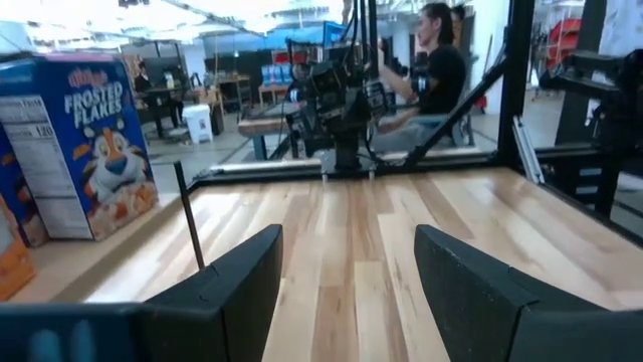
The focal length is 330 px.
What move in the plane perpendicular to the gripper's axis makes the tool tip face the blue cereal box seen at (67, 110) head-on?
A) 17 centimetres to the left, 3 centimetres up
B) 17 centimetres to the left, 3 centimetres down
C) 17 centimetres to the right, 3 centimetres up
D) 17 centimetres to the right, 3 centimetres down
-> A
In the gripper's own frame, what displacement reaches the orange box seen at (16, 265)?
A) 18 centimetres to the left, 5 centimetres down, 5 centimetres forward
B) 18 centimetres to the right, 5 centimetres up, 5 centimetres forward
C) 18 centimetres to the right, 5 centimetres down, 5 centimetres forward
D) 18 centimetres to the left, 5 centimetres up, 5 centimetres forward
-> A
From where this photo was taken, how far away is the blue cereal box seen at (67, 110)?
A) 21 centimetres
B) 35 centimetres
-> A
